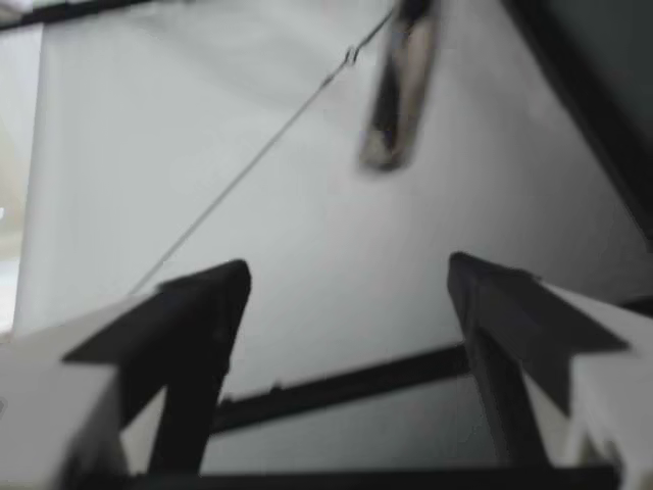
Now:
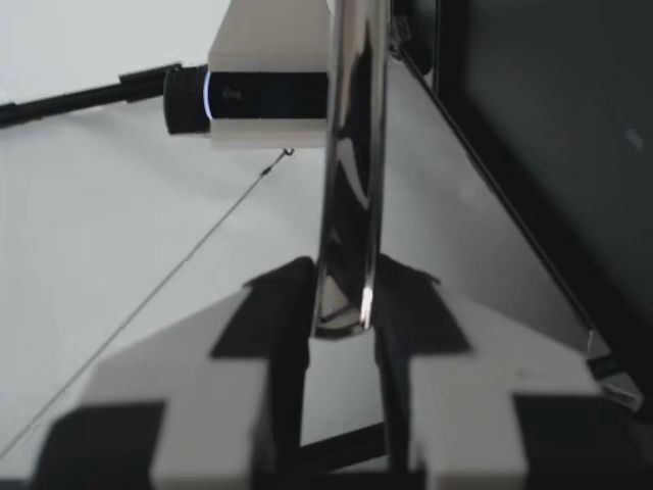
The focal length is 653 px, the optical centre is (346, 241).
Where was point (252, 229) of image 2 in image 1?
[312, 142]
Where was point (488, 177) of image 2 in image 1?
[563, 98]
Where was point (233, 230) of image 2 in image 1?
[292, 142]
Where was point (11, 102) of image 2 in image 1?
[64, 3]
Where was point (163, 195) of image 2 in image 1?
[222, 103]
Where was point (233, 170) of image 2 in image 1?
[293, 81]
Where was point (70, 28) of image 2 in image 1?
out of view
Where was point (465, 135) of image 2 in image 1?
[542, 52]
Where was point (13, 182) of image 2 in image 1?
[71, 83]
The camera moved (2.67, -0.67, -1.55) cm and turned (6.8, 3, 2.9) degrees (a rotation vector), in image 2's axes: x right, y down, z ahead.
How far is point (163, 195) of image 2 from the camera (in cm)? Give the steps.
Match in image 1: (222, 103)
Lens distortion: small
Corrected for the turn = (222, 103) rotated by (-6.8, -3, -2.9) degrees = (184, 188)
Parallax in x = 184 - 163 = 21 px
Pixels from centre = 184 - 346 = -162 px
Depth = (focal length * move right - pixels from centre * move ahead) / parallax = (653 * 2.67 - (-162) * (-1.55)) / 21 = (1743.51 - 251.1) / 21 = 1492.41 / 21 = 71.1 cm
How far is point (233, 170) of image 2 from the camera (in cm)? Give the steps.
Match in image 1: (293, 81)
Lens distortion: small
Corrected for the turn = (293, 81) rotated by (-6.8, -3, -2.9) degrees = (254, 164)
Parallax in x = 254 - 233 = 21 px
Pixels from centre = 254 - 346 = -92 px
Depth = (focal length * move right - pixels from centre * move ahead) / parallax = (653 * 2.67 - (-92) * (-1.55)) / 21 = (1743.51 - 142.6) / 21 = 1600.91 / 21 = 76.2 cm
